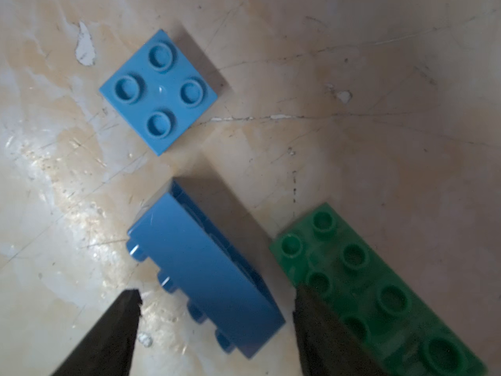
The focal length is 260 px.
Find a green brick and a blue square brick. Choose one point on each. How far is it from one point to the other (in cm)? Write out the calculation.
Green brick: at (325, 257), depth: about 10.4 cm
Blue square brick: at (160, 93), depth: about 9.9 cm
Offset across the image: about 8.7 cm
Depth offset = 10.4 - 9.9 = 0.5 cm
Distance = sqrt(offset across the image^2 + depth offset^2) = sqrt(8.7^2 + 0.5^2) = 8.7 cm
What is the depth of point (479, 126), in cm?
13.7
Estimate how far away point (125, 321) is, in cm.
8.9
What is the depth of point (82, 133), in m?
0.115
